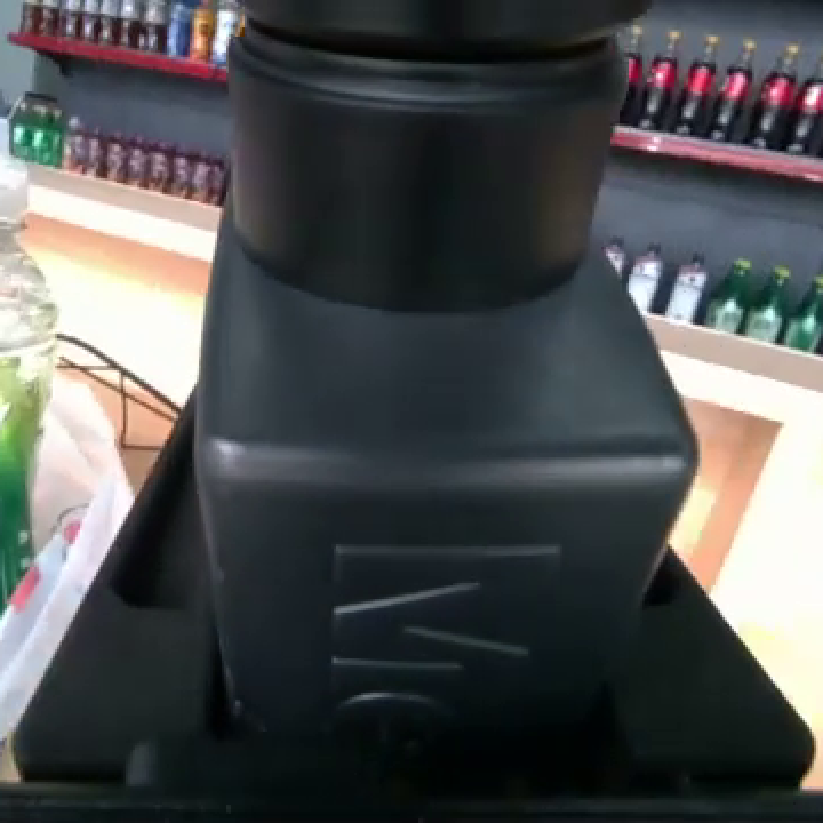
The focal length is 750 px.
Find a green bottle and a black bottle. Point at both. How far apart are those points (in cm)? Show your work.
Green bottle: at (766, 309), depth ≈ 167.6 cm
Black bottle: at (778, 90), depth ≈ 180.7 cm
Offset in the image plane ≈ 56.9 cm
Depth offset = 180.7 - 167.6 = 13.1 cm
Straight-line distance = sqrt(offset in the image plane^2 + depth offset^2) = sqrt(56.9^2 + 13.1^2) = 58.4 cm
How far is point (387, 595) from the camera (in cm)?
5.9
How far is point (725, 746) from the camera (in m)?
0.067
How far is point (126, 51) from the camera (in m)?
1.943
